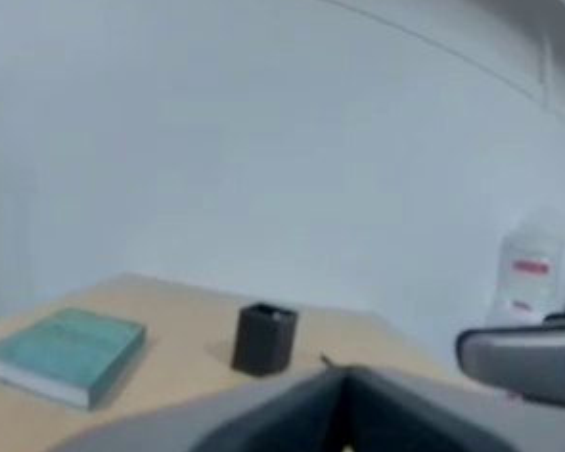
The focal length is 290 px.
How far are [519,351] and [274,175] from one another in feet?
3.459

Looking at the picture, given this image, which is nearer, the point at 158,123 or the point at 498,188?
the point at 158,123

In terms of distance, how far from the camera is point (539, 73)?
1268 millimetres

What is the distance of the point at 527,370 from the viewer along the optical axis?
0.091 m

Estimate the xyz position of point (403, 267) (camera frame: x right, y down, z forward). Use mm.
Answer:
(511, 180, 1153)

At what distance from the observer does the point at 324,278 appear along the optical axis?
1126mm

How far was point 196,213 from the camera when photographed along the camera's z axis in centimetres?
108.9

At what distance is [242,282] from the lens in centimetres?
110.1

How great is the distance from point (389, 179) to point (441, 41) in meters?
0.835

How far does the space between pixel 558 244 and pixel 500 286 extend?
36.0cm

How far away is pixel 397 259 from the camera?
1.151m

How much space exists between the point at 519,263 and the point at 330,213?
96.2 cm

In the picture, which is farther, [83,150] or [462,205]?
[462,205]

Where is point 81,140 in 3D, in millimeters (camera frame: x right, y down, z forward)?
(-805, -327, 1050)

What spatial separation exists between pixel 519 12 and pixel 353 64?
4.831ft

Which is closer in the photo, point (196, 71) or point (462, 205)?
point (196, 71)

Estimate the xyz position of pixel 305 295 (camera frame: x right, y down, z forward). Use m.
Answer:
(0.086, 0.276, 1.120)

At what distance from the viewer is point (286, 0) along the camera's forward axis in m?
1.116

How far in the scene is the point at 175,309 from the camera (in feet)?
2.551

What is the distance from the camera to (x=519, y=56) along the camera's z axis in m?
1.249

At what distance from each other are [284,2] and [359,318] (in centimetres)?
137.8
